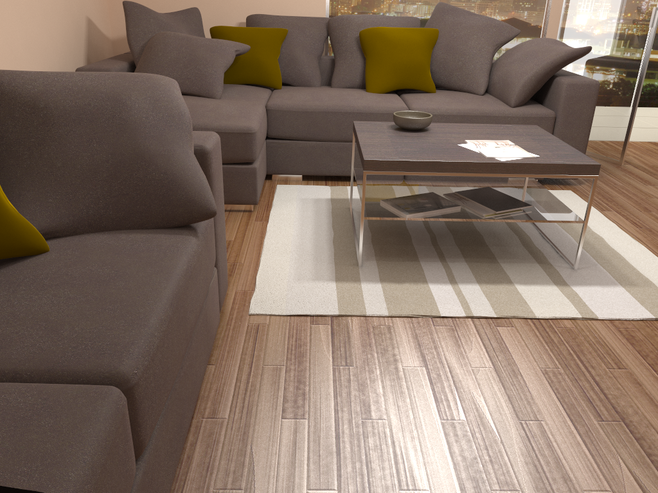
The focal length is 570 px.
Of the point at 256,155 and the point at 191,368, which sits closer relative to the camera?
the point at 191,368

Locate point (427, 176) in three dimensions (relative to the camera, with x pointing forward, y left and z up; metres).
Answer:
(3.41, -0.59, 0.42)

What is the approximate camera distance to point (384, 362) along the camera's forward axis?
2.13m

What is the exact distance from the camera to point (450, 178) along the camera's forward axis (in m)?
3.37

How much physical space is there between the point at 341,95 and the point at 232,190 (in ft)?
3.96

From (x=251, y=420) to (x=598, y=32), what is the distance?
4.51 m

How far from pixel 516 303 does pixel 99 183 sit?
1798mm

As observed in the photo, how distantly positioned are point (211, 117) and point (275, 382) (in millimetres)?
1946

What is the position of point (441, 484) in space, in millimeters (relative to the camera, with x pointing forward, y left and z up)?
(1607, -318, -673)

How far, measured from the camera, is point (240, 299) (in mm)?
2539

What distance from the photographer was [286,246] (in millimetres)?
3055

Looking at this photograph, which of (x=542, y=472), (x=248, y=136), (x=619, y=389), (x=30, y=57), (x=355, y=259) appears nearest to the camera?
(x=542, y=472)

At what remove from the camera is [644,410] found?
1922mm

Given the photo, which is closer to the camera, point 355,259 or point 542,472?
point 542,472

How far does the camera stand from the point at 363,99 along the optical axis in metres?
4.04

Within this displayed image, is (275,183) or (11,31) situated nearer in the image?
(11,31)

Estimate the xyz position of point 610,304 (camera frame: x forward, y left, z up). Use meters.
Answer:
(2.56, -1.27, -0.26)

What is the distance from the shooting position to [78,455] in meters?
0.94

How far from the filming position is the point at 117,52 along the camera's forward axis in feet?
16.8

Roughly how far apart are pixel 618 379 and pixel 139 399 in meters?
1.71

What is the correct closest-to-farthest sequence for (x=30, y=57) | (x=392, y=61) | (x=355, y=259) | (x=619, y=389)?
(x=619, y=389)
(x=355, y=259)
(x=30, y=57)
(x=392, y=61)

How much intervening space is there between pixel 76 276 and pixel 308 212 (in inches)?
84.8

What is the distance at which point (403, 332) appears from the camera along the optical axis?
233 cm
